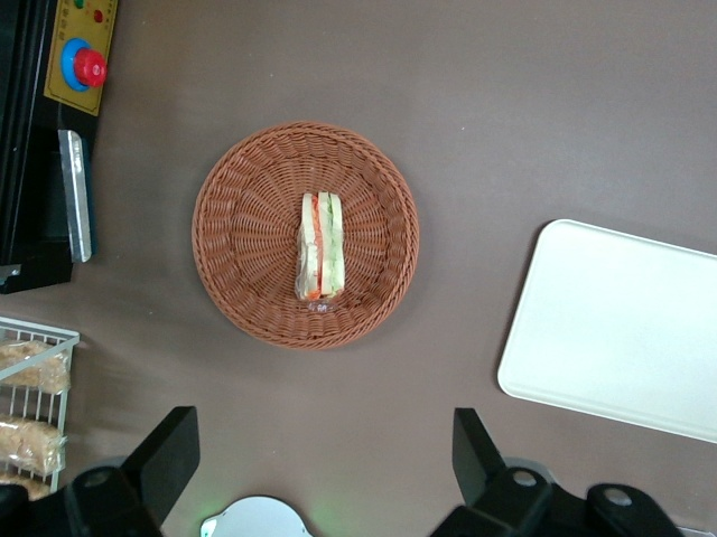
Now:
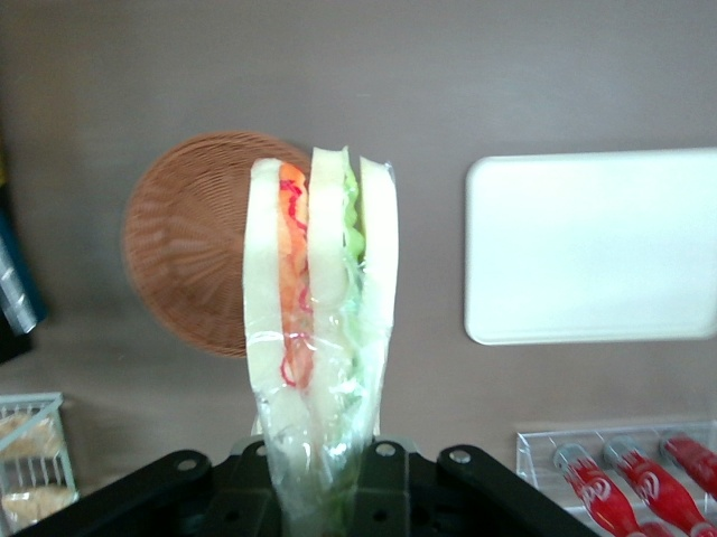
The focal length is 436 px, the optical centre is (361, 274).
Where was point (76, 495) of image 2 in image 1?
[63, 439]
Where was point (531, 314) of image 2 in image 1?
[561, 378]
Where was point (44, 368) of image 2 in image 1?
[71, 303]
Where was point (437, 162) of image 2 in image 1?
[514, 210]
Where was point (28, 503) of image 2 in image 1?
[13, 434]
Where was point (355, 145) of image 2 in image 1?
[438, 172]
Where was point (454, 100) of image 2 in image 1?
[546, 156]
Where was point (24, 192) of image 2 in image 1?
[110, 128]
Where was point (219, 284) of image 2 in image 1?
[271, 268]
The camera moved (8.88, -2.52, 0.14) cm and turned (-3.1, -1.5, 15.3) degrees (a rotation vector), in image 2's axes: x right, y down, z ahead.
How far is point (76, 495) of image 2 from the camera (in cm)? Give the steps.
Match in image 1: (63, 439)
Lens distortion: small
Without the rotation = (63, 439) rotated by (3.1, 1.5, -15.3) degrees = (134, 478)
Disparity in x = 134 - 76 = 58 px
Pixels from centre = 134 - 361 = -227 px
Depth = (focal length * move right - pixels from centre * move ahead) / disparity = (436 * 8.88 - (-227) * 0.14) / 58 = (3871.68 - (-31.78)) / 58 = 3903.46 / 58 = 67.3 cm
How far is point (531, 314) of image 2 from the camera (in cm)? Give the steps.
Match in image 1: (561, 378)
Lens distortion: small
Without the rotation = (561, 378) rotated by (3.1, 1.5, -15.3) degrees = (591, 297)
Disparity in x = 591 - 531 = 60 px
Pixels from centre = 591 - 361 = 230 px
Depth = (focal length * move right - pixels from centre * move ahead) / disparity = (436 * 8.88 - 230 * 0.14) / 60 = (3871.68 - 32.2) / 60 = 3839.48 / 60 = 64.0 cm
